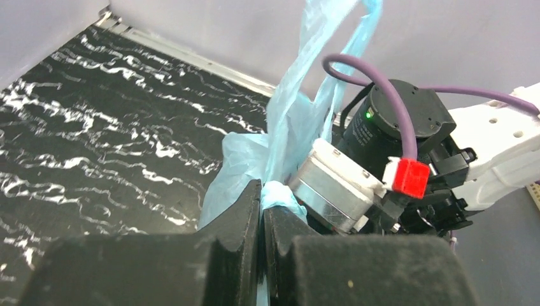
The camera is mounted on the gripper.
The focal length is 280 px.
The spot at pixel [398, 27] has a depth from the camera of 54.5 centimeters.
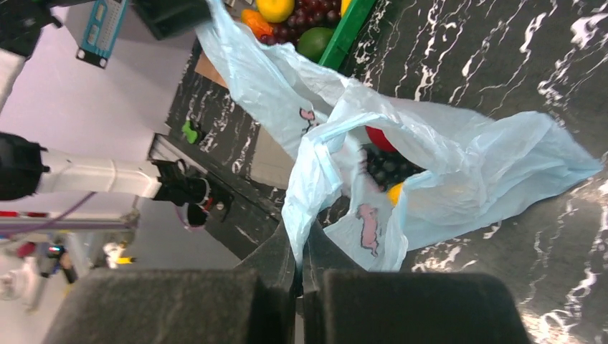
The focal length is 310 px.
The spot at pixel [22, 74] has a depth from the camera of 67.9 centimeters.
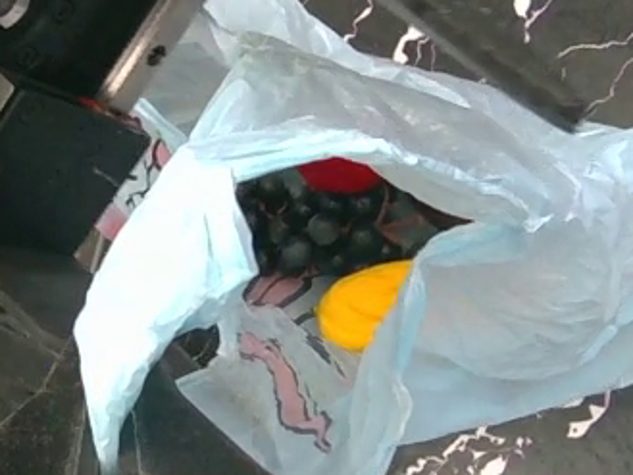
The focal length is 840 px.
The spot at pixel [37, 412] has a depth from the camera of 9.6 centimeters.
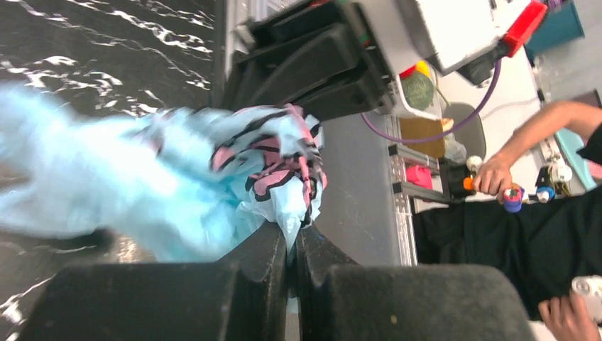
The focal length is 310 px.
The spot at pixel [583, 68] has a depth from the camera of 197.9 centimeters.
